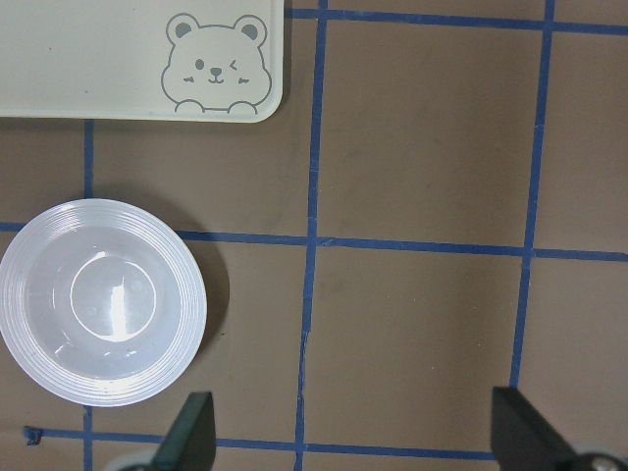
Input: Find the left/right offset of the round white plate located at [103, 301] relative to the tips of the gripper.
Output: Left: 248 mm
Input: Estimate how far from the lens the round white plate is.
Output: 505 mm
